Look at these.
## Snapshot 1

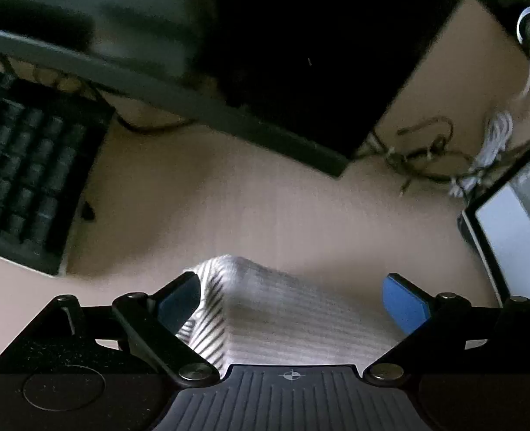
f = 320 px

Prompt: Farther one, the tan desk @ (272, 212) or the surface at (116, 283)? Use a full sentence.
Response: As for the tan desk @ (272, 212) and the surface at (116, 283), the farther away is the tan desk @ (272, 212).

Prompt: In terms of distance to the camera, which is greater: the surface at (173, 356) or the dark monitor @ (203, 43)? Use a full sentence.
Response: Ranking the surface at (173, 356) and the dark monitor @ (203, 43) by depth, the farther comes out as the dark monitor @ (203, 43).

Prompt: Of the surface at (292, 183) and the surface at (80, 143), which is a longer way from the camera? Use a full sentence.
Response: Of the surface at (292, 183) and the surface at (80, 143), the one with the larger depth is the surface at (292, 183).

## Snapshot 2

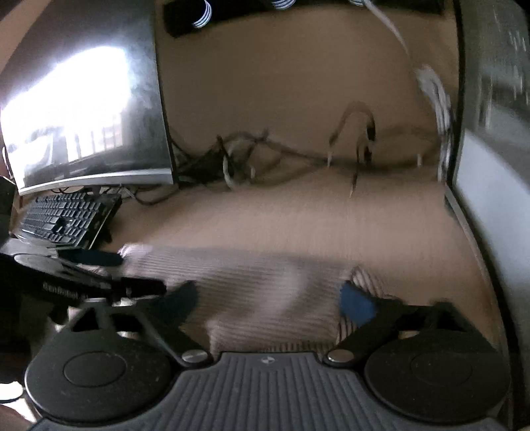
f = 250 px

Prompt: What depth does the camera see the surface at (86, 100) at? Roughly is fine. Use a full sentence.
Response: From where the picture was taken, the surface at (86, 100) is about 25 centimetres away.

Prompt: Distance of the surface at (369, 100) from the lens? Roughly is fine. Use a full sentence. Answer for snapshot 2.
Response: The photo places the surface at (369, 100) at a depth of 32 centimetres.

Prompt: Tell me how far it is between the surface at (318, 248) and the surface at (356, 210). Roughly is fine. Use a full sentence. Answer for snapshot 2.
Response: As the crow flies, the surface at (318, 248) to the surface at (356, 210) is 9 centimetres.

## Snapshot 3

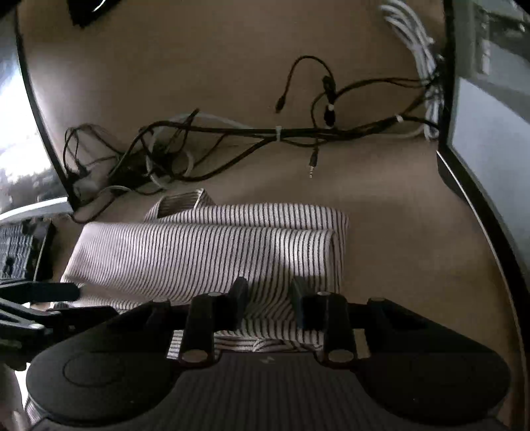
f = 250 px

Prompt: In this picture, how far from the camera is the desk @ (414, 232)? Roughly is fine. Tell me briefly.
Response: The camera is separated from the desk @ (414, 232) by 19 centimetres.

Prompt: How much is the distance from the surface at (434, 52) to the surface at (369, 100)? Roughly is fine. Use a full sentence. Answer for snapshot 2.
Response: The distance separating the surface at (434, 52) and the surface at (369, 100) is roughly 15 centimetres.

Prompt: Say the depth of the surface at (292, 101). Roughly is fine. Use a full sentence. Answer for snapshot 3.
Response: The camera sees the surface at (292, 101) at a depth of 27 centimetres.

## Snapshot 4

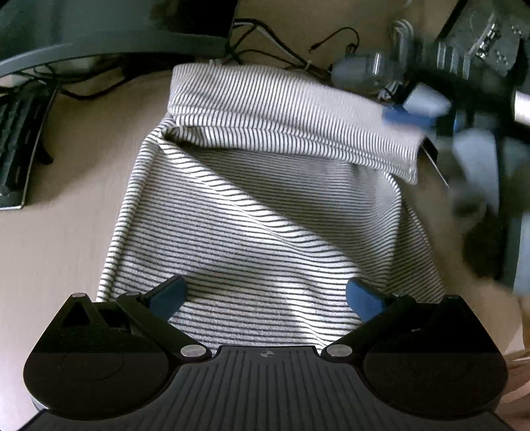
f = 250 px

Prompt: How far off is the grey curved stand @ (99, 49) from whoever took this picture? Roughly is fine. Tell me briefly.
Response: The grey curved stand @ (99, 49) sits 13 centimetres from the camera.

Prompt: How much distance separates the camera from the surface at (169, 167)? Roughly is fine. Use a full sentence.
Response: The distance between the camera and the surface at (169, 167) comes out to 18 centimetres.

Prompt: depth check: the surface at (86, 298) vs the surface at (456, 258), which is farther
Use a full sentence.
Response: Of the two, the surface at (86, 298) and the surface at (456, 258), the farther is the surface at (456, 258).

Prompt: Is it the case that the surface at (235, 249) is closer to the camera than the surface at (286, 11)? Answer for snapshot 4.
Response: yes

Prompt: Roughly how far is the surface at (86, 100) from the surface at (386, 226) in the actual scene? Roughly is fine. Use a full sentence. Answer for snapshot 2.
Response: Measured point to point, the surface at (86, 100) and the surface at (386, 226) are 45 centimetres apart.

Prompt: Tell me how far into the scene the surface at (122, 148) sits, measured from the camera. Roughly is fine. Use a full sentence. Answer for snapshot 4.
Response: The z-distance from the camera to the surface at (122, 148) is 20 centimetres.

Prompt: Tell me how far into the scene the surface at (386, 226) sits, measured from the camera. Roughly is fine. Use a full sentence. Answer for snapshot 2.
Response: The distance between the lens and the surface at (386, 226) is 29 centimetres.

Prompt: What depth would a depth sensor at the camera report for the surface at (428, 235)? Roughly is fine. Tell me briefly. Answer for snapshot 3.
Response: The surface at (428, 235) sits 18 centimetres from the camera.

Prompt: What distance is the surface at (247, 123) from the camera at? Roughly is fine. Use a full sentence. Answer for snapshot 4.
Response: The z-distance from the camera to the surface at (247, 123) is 20 centimetres.

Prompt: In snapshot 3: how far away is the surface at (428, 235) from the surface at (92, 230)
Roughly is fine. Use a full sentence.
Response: distance from the surface at (92, 230) to the surface at (428, 235) is roughly 33 centimetres

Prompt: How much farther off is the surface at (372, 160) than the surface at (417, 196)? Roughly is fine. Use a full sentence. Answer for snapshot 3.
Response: How much farther the surface at (372, 160) is than the surface at (417, 196) from the camera: 5 centimetres.

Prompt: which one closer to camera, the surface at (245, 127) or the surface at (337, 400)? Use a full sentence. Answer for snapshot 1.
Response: Weighing the surface at (245, 127) against the surface at (337, 400) for camera distance, the nearer is the surface at (337, 400).

